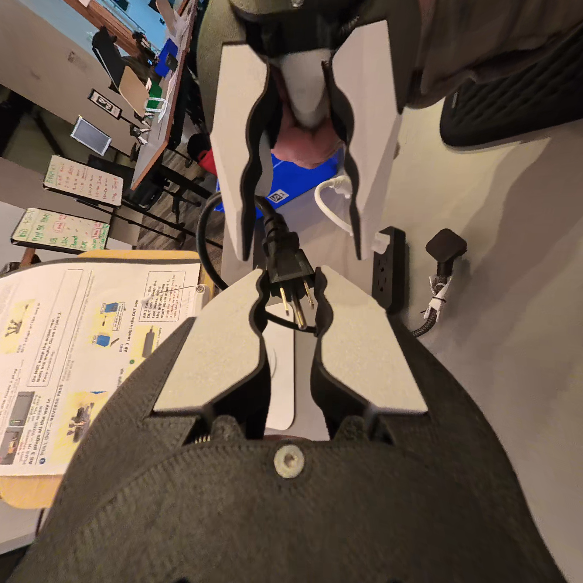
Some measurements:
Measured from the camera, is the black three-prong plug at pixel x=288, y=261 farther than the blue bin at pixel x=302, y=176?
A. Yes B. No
B.
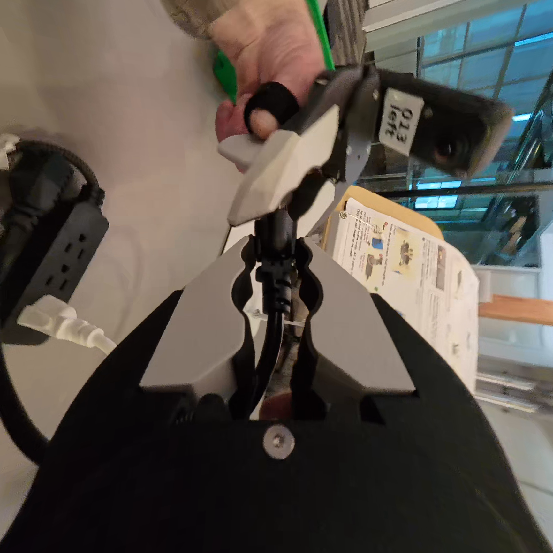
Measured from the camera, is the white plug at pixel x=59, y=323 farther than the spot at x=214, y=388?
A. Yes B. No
A.
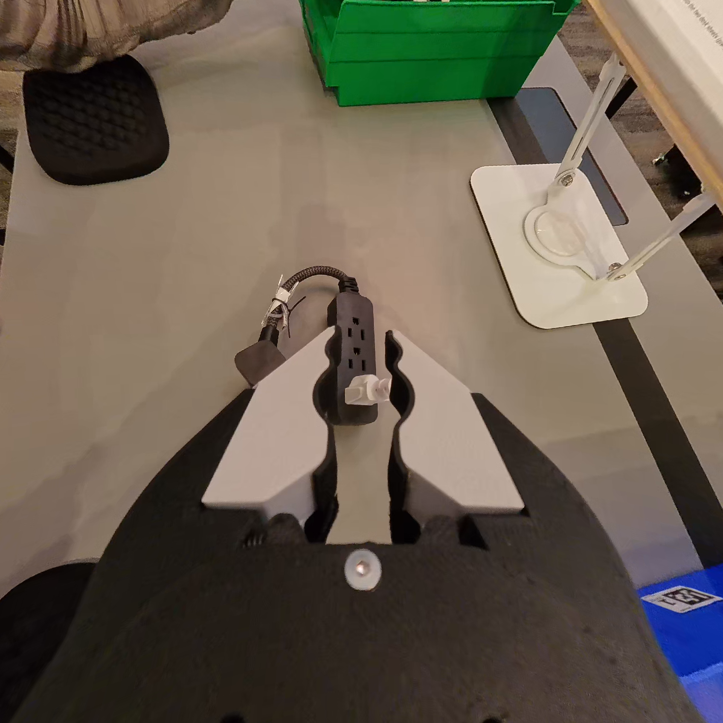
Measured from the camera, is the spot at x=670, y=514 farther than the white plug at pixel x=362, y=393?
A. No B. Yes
B.
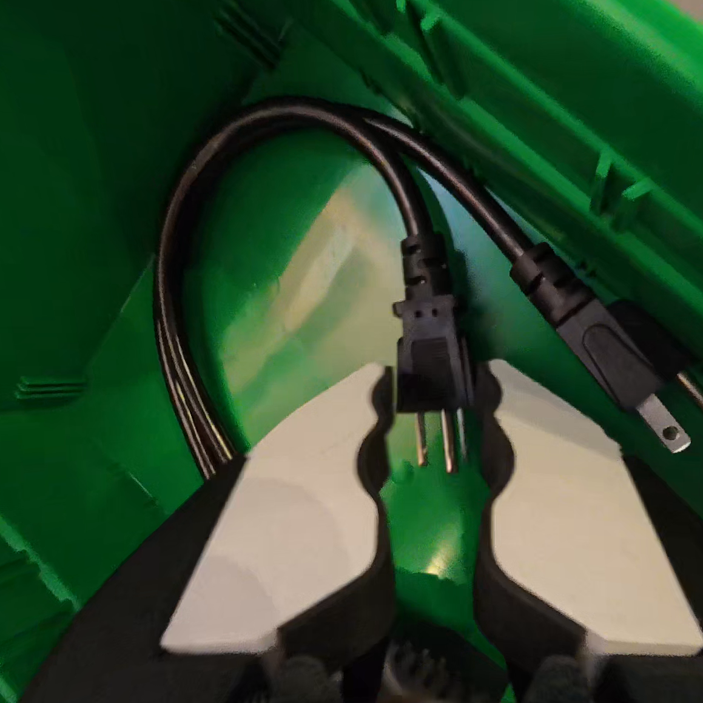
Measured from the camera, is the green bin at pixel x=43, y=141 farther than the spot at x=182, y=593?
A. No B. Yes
B.
